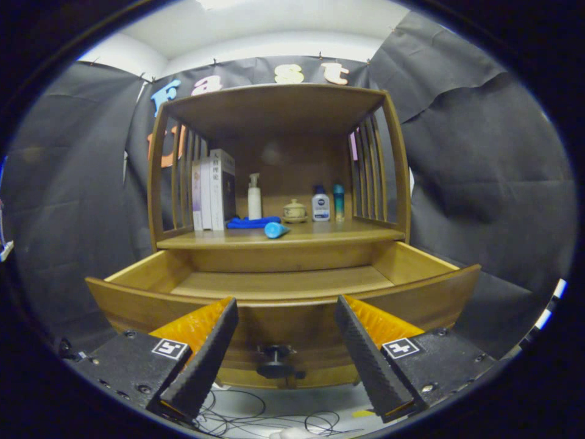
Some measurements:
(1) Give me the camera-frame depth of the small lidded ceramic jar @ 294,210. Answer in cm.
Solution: About 61.8 centimeters from the camera.
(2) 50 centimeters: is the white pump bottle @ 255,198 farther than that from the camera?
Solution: Yes.
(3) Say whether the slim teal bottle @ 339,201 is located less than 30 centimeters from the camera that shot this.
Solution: No.
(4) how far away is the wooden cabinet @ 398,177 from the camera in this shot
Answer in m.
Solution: Roughly 0.364 meters from the viewpoint.
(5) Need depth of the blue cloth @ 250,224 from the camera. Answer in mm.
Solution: 559 millimeters from the camera.
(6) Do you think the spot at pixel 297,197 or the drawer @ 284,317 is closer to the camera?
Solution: I'd say the drawer @ 284,317.
